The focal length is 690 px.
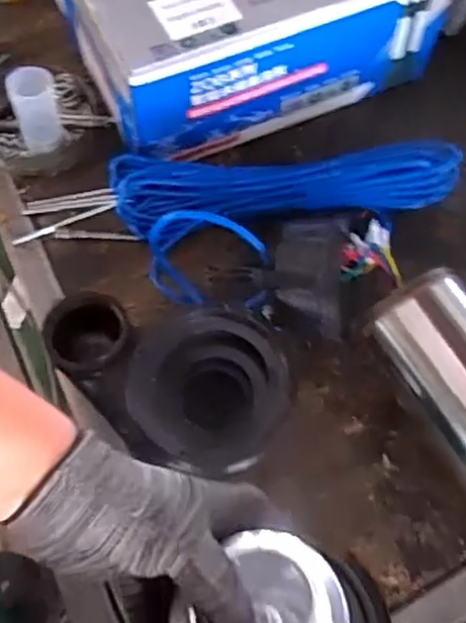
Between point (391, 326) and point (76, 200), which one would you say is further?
point (76, 200)

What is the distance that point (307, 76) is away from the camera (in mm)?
766

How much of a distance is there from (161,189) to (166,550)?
1.477 ft

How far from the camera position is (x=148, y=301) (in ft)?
2.439

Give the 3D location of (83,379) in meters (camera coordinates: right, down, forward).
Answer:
(-0.129, 0.058, 0.611)

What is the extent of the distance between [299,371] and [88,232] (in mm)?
279

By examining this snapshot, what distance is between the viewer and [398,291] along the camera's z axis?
62.6 centimetres

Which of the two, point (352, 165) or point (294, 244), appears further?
point (352, 165)

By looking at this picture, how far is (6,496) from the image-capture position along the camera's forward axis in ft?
1.232

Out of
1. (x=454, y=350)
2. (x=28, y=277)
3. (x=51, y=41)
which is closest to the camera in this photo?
(x=454, y=350)

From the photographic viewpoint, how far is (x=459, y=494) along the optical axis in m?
0.662

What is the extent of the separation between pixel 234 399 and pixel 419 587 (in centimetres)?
23.3

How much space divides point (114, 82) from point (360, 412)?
1.395 feet

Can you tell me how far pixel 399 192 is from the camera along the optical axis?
2.473ft

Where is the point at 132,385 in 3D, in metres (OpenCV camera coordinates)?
(-0.088, 0.064, 0.613)

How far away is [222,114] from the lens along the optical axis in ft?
2.476

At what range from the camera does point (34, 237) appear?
75.9 cm

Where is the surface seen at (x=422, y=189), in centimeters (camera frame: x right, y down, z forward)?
(21.4, -13.7, 75.5)

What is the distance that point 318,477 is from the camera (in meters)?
0.667

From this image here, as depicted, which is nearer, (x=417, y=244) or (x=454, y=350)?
(x=454, y=350)

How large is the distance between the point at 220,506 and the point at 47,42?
2.301 feet

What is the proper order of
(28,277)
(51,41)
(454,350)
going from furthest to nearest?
(51,41)
(28,277)
(454,350)

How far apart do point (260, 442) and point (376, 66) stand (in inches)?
19.30
